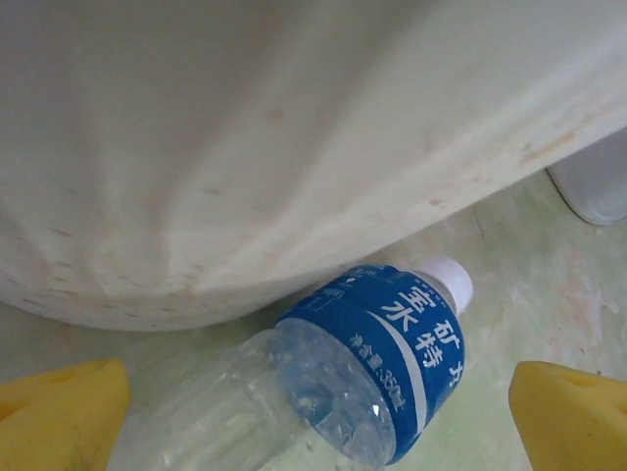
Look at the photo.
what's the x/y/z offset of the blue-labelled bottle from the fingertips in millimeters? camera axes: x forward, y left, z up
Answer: [17, -5, -16]
